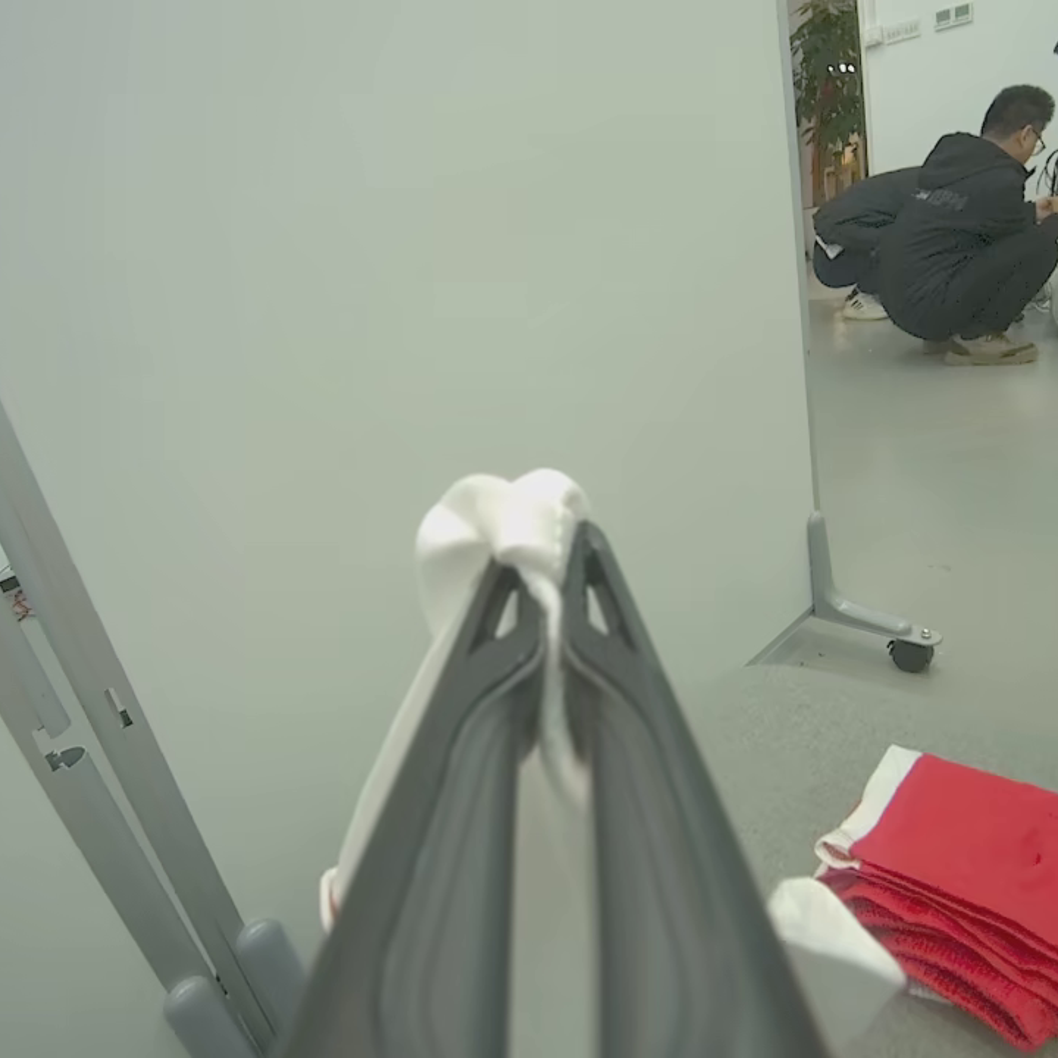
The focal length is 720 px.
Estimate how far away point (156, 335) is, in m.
0.50
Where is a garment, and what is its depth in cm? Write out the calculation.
Location: (969, 244)
Edges: (906, 207), (1034, 293)
Apparent size = √((1034 - 906)² + (293 - 207)²) = 154 px
Actual size ≈ 50.7 cm
Distance = focal length · actual size / apparent size = 720 · 50.7 / 154 = 237.0 cm
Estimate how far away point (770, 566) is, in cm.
111.1
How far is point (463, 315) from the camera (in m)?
0.67
